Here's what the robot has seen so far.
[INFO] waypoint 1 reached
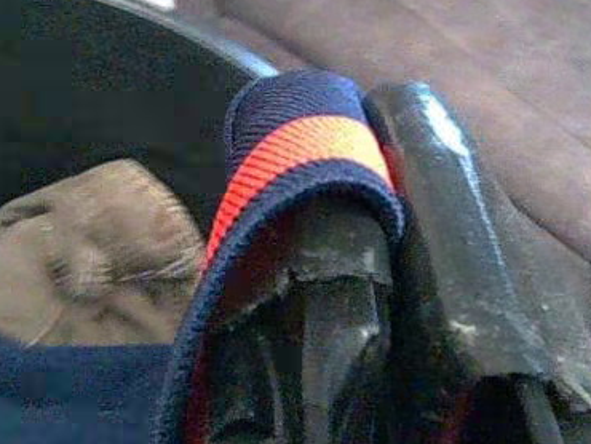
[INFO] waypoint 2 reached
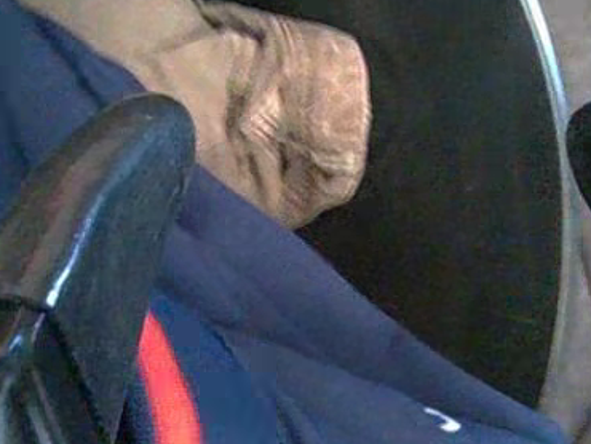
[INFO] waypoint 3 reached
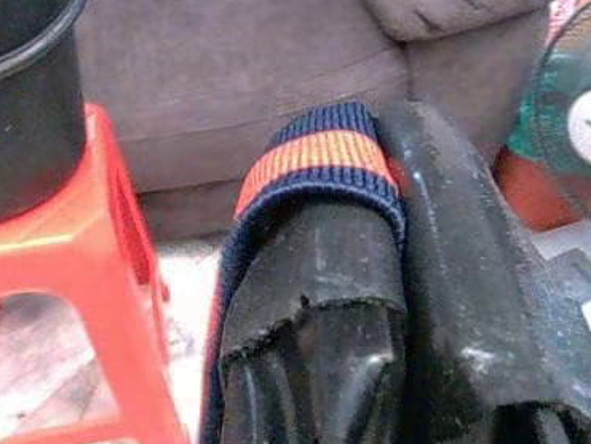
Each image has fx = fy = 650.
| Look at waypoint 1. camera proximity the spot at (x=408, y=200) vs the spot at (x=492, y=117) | The spot at (x=408, y=200). |
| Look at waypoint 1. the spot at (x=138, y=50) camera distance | 11.4in. |
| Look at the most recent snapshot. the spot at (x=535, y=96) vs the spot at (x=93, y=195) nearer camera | The spot at (x=93, y=195). |
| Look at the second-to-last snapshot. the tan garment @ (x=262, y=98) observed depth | 11.8in. |
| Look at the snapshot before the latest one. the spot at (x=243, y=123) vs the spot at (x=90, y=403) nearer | The spot at (x=90, y=403). |
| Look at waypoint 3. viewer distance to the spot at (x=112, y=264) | 26.0in. |
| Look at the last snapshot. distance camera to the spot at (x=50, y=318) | 42.5in. |
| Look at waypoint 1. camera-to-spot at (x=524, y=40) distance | 31.3in. |
